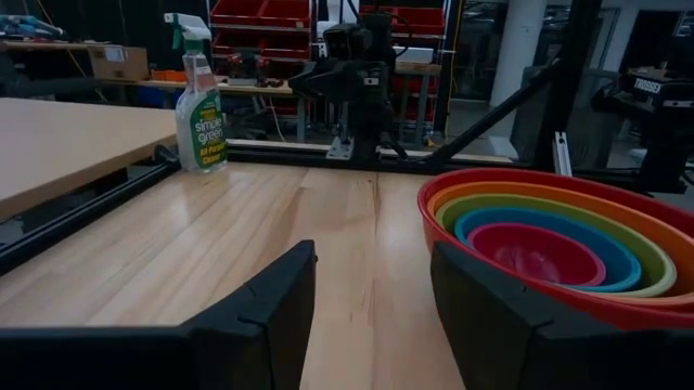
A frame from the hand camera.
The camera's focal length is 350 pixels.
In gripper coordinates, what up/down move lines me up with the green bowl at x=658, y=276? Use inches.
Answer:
Down: 4.1 inches.
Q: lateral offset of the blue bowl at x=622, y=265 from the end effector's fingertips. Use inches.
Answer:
Right: 9.3 inches.
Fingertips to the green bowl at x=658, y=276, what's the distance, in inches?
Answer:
12.1 inches.
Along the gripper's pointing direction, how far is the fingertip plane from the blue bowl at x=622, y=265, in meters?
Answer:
0.179 meters.
